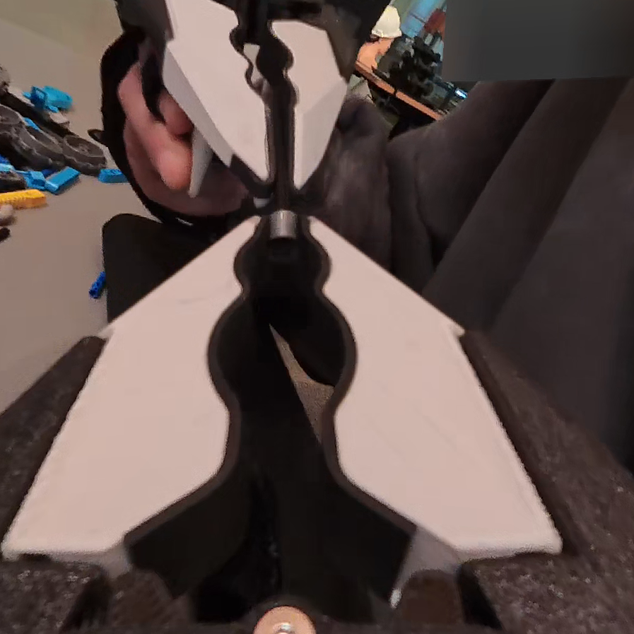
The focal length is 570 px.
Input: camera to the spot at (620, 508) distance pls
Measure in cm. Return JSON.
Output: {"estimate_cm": 7.1}
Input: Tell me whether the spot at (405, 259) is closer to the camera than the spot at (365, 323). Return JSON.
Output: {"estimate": false}
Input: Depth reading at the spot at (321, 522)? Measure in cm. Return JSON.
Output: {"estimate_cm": 24.6}
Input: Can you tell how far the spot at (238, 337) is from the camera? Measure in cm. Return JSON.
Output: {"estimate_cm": 10.0}
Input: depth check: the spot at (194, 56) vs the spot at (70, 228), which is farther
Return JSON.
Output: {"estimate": "spot at (70, 228)"}
